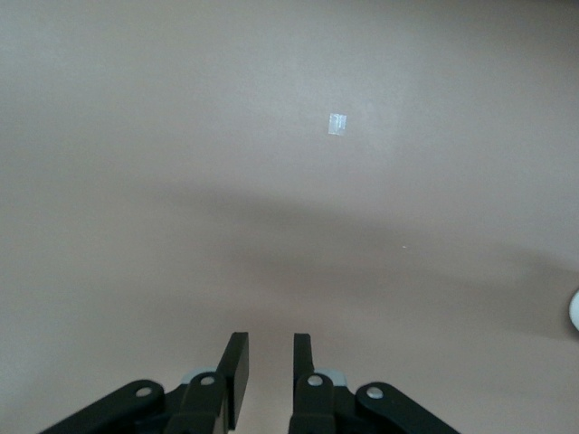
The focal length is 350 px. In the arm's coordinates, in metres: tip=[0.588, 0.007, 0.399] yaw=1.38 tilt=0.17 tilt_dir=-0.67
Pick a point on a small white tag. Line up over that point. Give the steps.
Small white tag: at (336, 128)
Spot straight below the gripper: (306, 198)
Error right in the image ≈ 0.048 m
Error up in the image ≈ 0.108 m
Image right, in the arm's axes = (cos(yaw), sin(yaw)) = (cos(1.38), sin(1.38)) = (0.190, 0.982)
Image up, in the arm's axes = (-sin(yaw), cos(yaw)) = (-0.982, 0.190)
Move = error right × image right + error up × image up = 0.048 × (0.190, 0.982) + 0.108 × (-0.982, 0.190) = (-0.097, 0.068) m
Target = tip + move = (0.588, 0.007) + (-0.097, 0.068) = (0.491, 0.075) m
Length of the move = √((-0.097)² + 0.068²) = 0.118 m
Lined up before the move (within 0.02 m)? 0.118 ≥ 0.02, so no
